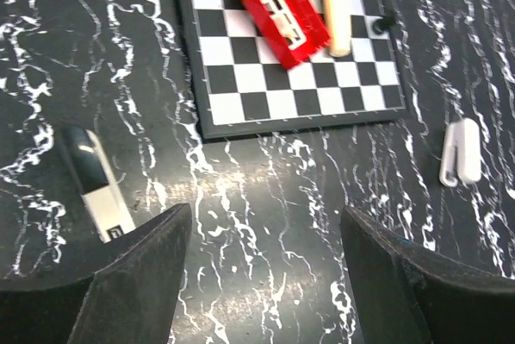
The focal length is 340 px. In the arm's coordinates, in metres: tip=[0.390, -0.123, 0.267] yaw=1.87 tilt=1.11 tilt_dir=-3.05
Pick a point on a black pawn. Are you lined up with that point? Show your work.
Black pawn: pixel (381, 26)
Going straight down, the gripper lands at: (181, 227)
Gap right in the picture ≈ 0.261 m
Gap up in the picture ≈ 0.289 m
Picture right, in the arm's axes = (cos(yaw), sin(yaw)) = (cos(1.87), sin(1.87)) = (-0.295, 0.956)
Picture up, in the arm's axes = (-sin(yaw), cos(yaw)) = (-0.956, -0.295)
Move = gap right · picture right + gap up · picture up = 0.261 · (-0.295, 0.956) + 0.289 · (-0.956, -0.295) = (-0.353, 0.164) m
New position = tip + move = (0.390, -0.123) + (-0.353, 0.164) = (0.037, 0.041) m
Distance to move = √((-0.353)² + 0.164²) = 0.389 m
Lined up (within 0.02 m)? 0.389 ≥ 0.02, so no
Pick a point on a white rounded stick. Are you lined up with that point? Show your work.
White rounded stick: pixel (341, 20)
Going straight down, the gripper lands at: (181, 227)
Gap right in the picture ≈ 0.182 m
Gap up in the picture ≈ 0.268 m
Picture right, in the arm's axes = (cos(yaw), sin(yaw)) = (cos(1.87), sin(1.87)) = (-0.295, 0.956)
Picture up, in the arm's axes = (-sin(yaw), cos(yaw)) = (-0.956, -0.295)
Move = gap right · picture right + gap up · picture up = 0.182 · (-0.295, 0.956) + 0.268 · (-0.956, -0.295) = (-0.310, 0.095) m
New position = tip + move = (0.390, -0.123) + (-0.310, 0.095) = (0.080, -0.028) m
Distance to move = √((-0.310)² + 0.095²) = 0.324 m
Lined up (within 0.02 m)? 0.324 ≥ 0.02, so no
